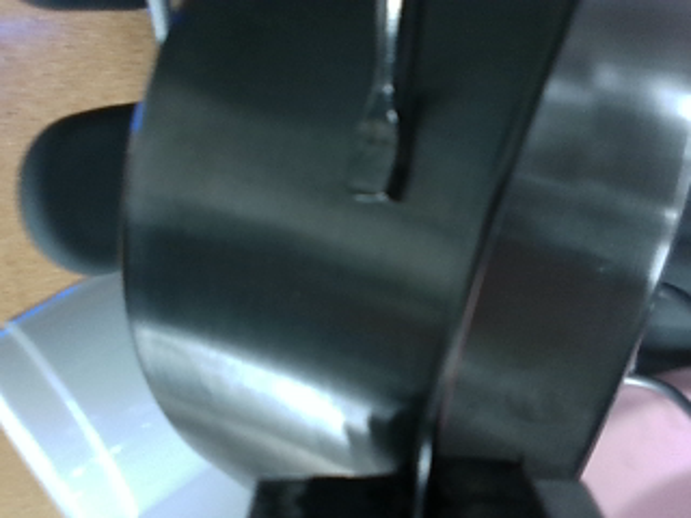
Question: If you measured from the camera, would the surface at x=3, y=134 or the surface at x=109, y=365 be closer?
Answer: Should be the surface at x=109, y=365.

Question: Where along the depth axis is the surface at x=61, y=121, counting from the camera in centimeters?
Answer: Somewhere near 15.1 centimeters.

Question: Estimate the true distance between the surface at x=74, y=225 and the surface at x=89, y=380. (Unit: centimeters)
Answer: My estimate is 4.2 centimeters.

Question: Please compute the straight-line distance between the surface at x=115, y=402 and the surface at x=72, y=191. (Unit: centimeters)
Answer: 5.5 centimeters or so.

